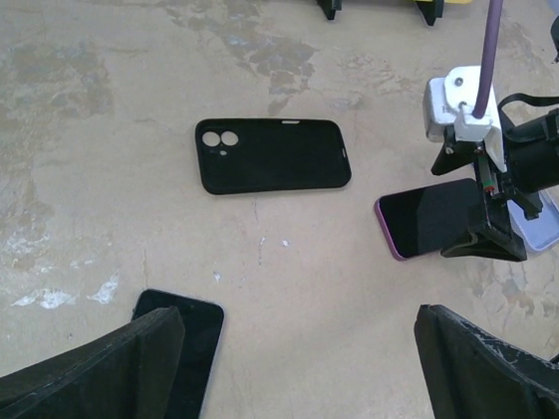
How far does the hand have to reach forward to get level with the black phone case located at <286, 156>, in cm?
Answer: Approx. 27.1 cm
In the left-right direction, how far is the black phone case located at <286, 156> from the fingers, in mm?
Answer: 29 mm to the left
